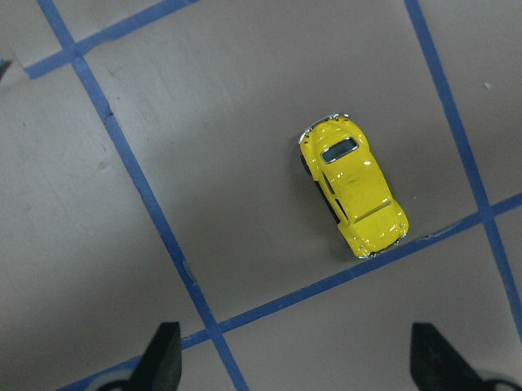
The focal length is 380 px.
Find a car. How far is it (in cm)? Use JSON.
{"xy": [341, 164], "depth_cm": 25.9}
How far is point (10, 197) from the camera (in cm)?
28.9
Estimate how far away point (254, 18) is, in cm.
27.5
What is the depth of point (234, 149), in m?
0.289
